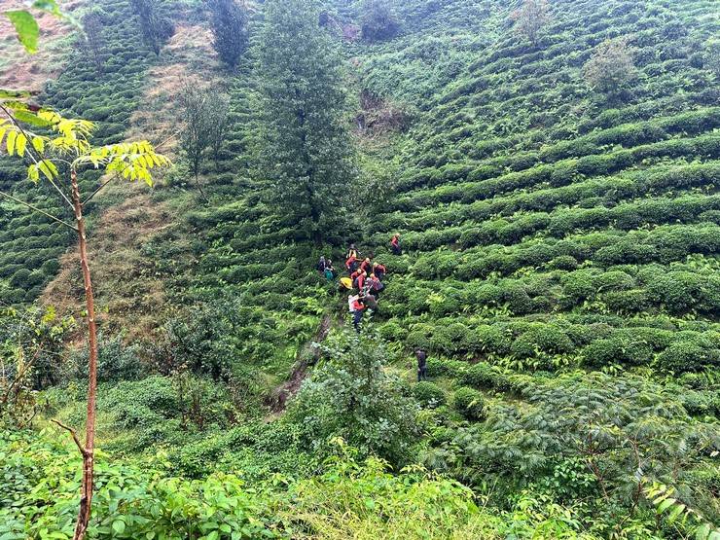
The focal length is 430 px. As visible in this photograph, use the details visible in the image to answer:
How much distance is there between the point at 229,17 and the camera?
32.7 metres

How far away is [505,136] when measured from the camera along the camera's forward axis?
20797mm

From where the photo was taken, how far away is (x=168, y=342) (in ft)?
42.5

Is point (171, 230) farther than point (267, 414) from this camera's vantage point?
Yes

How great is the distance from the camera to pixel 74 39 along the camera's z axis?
3616cm

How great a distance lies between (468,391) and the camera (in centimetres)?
990

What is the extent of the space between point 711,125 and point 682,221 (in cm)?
610

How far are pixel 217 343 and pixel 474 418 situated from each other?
7672 millimetres

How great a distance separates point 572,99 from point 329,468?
69.3 feet

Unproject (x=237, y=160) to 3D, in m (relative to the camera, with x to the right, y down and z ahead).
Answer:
(-6.99, -6.29, 24.67)

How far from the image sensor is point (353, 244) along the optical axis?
1742 centimetres

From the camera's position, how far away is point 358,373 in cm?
779

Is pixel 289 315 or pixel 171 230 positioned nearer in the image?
pixel 289 315

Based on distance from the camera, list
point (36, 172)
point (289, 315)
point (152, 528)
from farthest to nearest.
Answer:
point (289, 315)
point (152, 528)
point (36, 172)

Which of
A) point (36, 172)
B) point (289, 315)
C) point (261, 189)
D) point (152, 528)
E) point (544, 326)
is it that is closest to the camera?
point (36, 172)

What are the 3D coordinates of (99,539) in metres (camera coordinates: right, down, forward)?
(-1.69, 1.75, 2.80)

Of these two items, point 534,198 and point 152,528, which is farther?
point 534,198

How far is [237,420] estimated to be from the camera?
10.8m

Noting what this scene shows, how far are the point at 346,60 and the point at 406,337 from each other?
2820cm

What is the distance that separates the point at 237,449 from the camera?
8.74 meters

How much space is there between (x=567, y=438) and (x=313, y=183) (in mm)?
13157

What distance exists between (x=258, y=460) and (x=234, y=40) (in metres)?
33.6

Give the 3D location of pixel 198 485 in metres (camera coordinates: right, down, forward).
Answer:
(-1.32, 1.77, 3.54)
